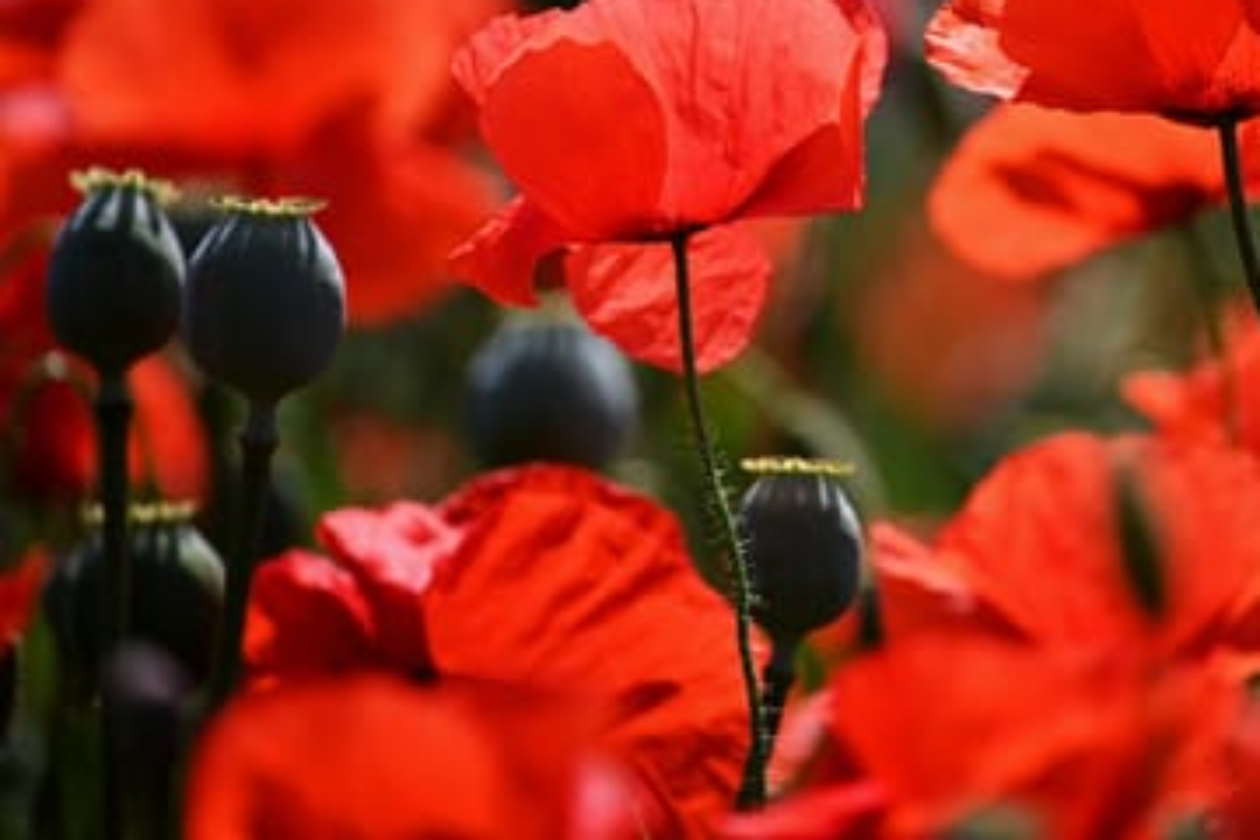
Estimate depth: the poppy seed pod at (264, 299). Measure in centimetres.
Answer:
Roughly 76.4 cm.
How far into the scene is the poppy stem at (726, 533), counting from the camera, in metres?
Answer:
It's 0.767 m away.
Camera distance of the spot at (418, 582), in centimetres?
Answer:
Roughly 76.8 cm.
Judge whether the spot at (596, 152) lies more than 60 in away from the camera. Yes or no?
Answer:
No.
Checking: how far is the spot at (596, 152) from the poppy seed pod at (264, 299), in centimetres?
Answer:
They're about 6.1 cm apart.
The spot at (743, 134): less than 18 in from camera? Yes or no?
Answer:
No.
